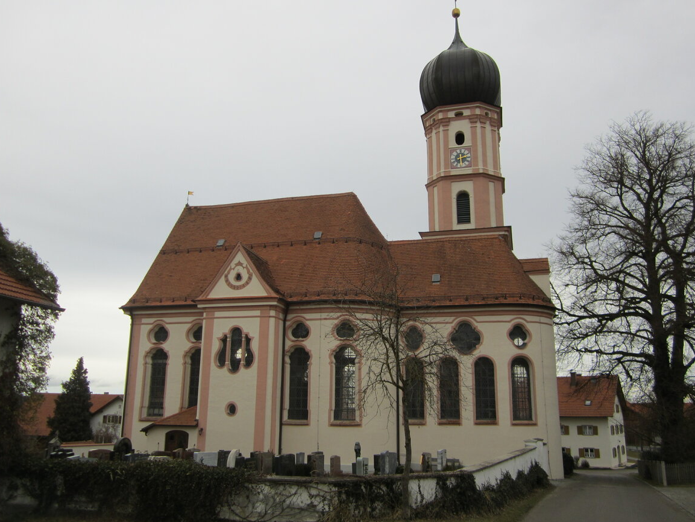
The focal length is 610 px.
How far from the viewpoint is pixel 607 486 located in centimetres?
2341

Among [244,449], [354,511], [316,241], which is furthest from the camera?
[316,241]

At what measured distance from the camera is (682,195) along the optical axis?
26.0 meters

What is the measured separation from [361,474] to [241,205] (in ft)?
60.4

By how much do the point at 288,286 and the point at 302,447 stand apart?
679 centimetres

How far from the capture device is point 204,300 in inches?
1003

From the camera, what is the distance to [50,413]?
54.7m

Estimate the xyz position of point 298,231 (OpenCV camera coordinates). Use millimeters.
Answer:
(-2379, -1436, 29862)

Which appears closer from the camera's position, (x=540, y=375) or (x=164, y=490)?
(x=164, y=490)

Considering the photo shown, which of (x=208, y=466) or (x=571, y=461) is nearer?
(x=208, y=466)

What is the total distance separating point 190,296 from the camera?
27.9m

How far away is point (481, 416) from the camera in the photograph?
25.2m

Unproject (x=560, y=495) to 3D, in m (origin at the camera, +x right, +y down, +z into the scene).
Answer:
(6.83, 7.51, 19.69)

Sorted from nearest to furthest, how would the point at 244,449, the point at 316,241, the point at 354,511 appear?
1. the point at 354,511
2. the point at 244,449
3. the point at 316,241

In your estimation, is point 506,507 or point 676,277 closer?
point 506,507

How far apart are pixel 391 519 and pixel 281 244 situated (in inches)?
687

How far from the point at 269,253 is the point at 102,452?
11.8 m

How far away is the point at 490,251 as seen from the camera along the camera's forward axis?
28341mm

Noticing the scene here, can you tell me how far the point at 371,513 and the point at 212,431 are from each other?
11845mm

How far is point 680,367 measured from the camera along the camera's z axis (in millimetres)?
25599

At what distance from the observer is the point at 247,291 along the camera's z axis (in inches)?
994

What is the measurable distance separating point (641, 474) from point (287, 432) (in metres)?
17.3

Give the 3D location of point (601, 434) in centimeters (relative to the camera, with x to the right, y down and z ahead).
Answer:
(2013, 1370, 4870)
